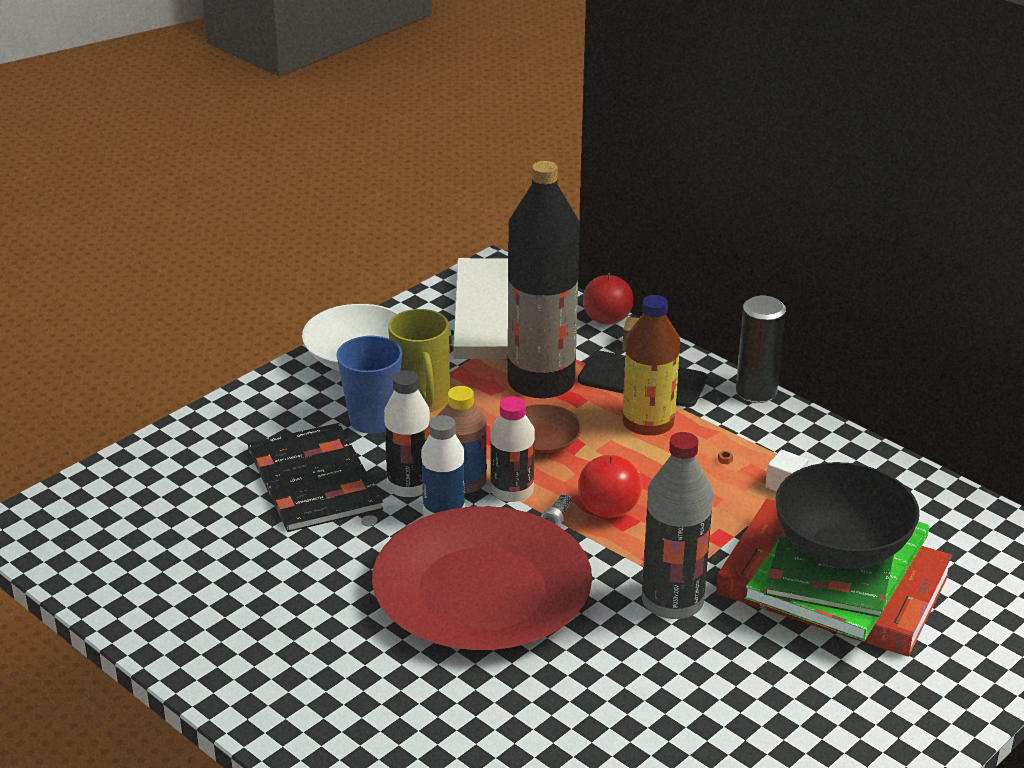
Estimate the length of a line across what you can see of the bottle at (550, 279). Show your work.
True size ≈ 8.6 cm
Opposite edges: (508, 279), (577, 279)
Apparent size = 577 − 508 = 69 px
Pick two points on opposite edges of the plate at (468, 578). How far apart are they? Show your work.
True size ≈ 24.3 cm
Opposite edges: (372, 578), (591, 578)
Apparent size = 591 − 372 = 219 px
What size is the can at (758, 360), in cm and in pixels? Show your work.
True size ≈ 14.0 cm
Opposite edges: (755, 402), (765, 296)
Apparent size = √((765 − 755)² + (402 − 296)²) = 106 px
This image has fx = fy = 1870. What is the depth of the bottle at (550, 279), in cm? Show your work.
Distance from the camera = focal length × true size / apparent size = 1870 × 8.6 / 69 = 233.1 cm
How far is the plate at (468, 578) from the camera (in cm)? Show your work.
Distance from the camera = focal length × true size / apparent size = 1870 × 24.3 / 219 = 207.5 cm
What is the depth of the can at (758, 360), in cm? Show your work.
Distance from the camera = focal length × true size / apparent size = 1870 × 14.0 / 106 = 247.0 cm
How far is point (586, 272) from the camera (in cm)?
290.5
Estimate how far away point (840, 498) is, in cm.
210.3
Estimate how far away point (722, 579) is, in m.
2.069
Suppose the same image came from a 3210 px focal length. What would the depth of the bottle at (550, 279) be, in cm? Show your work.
Distance from the camera = focal length × true size / apparent size = 3210 × 8.6 / 69 = 400.1 cm
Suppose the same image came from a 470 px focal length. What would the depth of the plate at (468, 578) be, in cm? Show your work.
Distance from the camera = focal length × true size / apparent size = 470 × 24.3 / 219 = 52.2 cm
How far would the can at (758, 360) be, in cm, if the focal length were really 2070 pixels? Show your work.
Distance from the camera = focal length × true size / apparent size = 2070 × 14.0 / 106 = 273.4 cm
